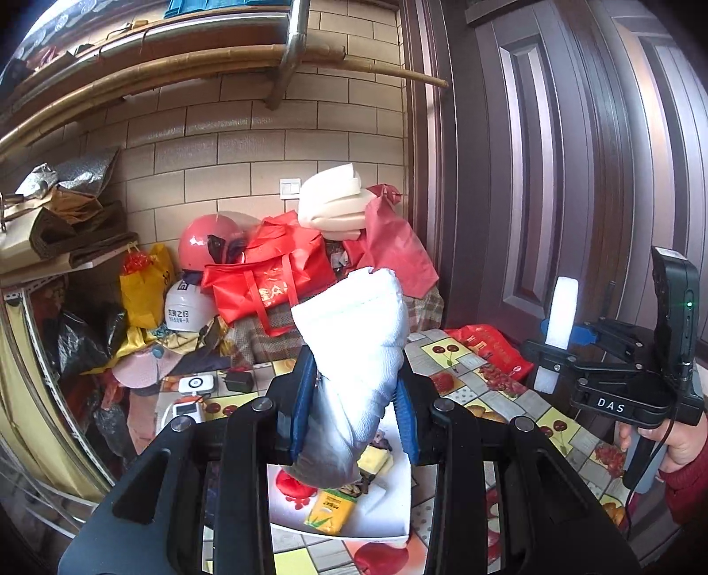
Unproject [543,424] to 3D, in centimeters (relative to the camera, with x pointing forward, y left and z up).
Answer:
(44.3, -43.6, -30.5)

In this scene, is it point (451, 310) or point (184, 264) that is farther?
point (451, 310)

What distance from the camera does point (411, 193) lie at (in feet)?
3.500

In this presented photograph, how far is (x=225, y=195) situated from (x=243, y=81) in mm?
503

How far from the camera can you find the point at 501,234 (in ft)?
2.974

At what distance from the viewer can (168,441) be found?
5.5 centimetres

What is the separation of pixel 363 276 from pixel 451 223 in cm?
93.4

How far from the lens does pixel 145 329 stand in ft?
2.498

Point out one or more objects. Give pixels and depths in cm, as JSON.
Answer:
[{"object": "white tray", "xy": [392, 513], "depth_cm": 31.8}, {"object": "rolled white towel", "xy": [354, 319], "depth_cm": 9.9}, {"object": "yellow sponge", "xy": [375, 460], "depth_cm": 37.6}, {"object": "table", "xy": [465, 381], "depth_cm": 63.3}, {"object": "yellow carton", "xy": [330, 509], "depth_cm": 30.1}]

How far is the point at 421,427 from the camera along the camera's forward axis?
0.071m

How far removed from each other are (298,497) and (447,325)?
33.85 inches

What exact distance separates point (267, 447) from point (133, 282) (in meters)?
0.872

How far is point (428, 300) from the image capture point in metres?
0.925

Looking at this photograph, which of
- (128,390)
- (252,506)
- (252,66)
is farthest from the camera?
(128,390)

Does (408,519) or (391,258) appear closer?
(408,519)

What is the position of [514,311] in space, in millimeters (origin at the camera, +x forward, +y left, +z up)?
(884, -617, -82)

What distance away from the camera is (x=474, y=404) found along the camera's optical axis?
0.551 m

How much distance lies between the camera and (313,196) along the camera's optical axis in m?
0.857
